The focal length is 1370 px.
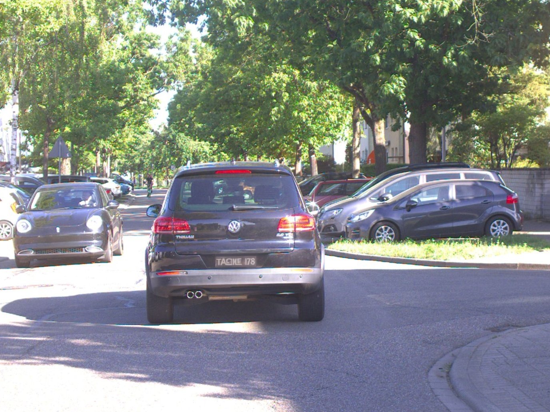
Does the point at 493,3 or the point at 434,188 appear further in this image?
the point at 493,3

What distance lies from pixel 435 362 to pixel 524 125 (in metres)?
35.6

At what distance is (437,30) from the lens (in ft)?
118

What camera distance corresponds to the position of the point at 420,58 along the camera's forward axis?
39580 mm

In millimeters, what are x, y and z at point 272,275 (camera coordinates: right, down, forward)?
(-26, 656, 13079)

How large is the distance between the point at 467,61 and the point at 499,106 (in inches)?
216

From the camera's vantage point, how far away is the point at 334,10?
136ft

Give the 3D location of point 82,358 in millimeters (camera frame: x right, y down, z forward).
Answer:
(-1623, 1275, 11518)

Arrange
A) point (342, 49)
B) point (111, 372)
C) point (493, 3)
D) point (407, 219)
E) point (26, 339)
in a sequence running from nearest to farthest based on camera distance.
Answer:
point (111, 372), point (26, 339), point (407, 219), point (493, 3), point (342, 49)

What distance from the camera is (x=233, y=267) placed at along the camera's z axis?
514 inches

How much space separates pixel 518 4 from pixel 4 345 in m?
29.6

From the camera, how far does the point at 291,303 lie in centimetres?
1365

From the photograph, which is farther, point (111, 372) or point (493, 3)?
point (493, 3)

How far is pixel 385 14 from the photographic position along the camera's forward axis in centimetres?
3803

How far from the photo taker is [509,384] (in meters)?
10.1

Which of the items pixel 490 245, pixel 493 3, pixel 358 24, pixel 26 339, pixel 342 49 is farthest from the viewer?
pixel 358 24

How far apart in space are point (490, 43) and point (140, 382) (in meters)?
26.9

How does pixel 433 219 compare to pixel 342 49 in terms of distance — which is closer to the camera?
pixel 433 219

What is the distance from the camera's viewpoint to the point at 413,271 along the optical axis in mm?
22297

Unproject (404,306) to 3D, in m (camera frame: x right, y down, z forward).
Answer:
(1.49, 1.15, 15.75)

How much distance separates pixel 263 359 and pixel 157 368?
1.02 metres

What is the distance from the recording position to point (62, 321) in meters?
14.8

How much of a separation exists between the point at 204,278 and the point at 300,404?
369cm
